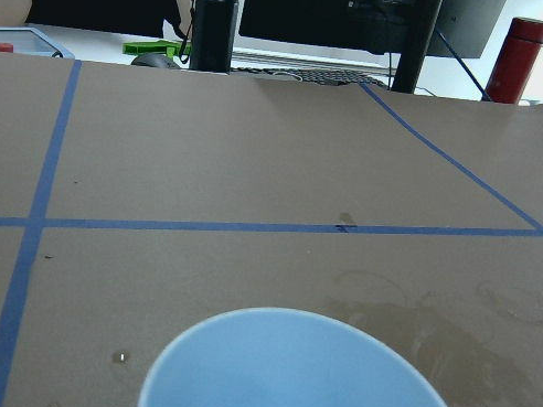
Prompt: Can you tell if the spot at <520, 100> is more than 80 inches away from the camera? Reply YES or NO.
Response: NO

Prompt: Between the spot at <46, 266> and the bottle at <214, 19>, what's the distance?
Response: ~24.9 inches

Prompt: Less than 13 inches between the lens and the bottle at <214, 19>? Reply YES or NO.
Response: NO

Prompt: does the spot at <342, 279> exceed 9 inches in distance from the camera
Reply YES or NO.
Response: YES

